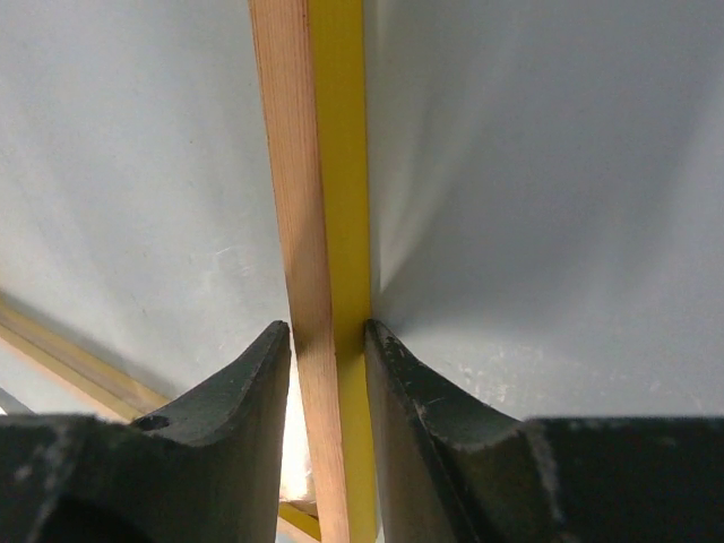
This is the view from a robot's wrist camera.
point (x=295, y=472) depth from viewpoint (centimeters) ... 21
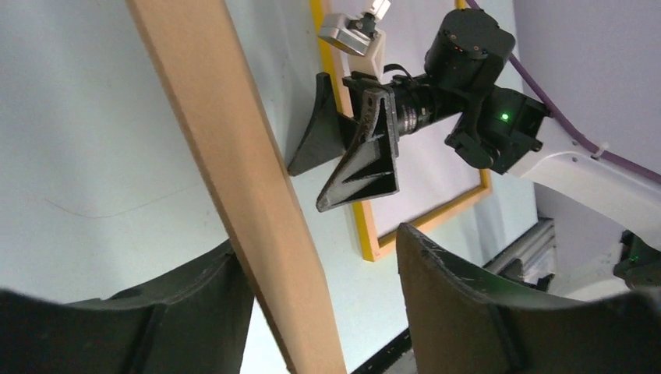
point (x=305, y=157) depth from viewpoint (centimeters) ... 40
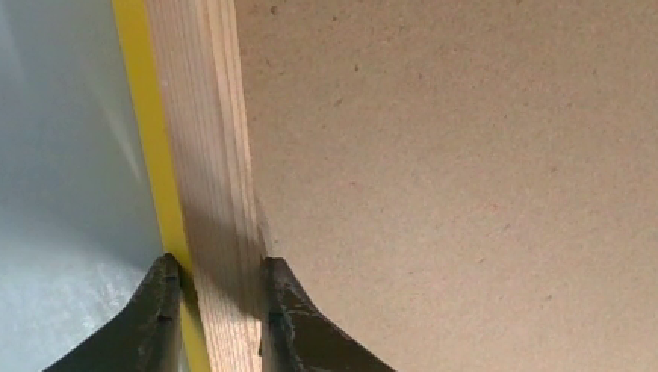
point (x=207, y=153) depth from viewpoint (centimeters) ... 13
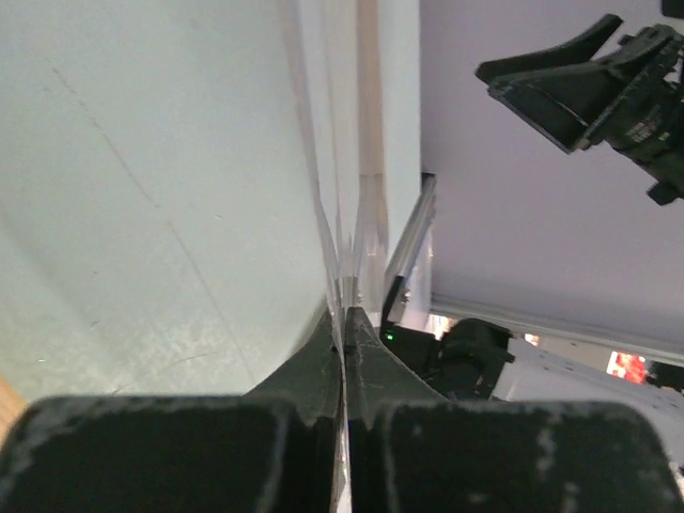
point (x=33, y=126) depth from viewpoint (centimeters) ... 14
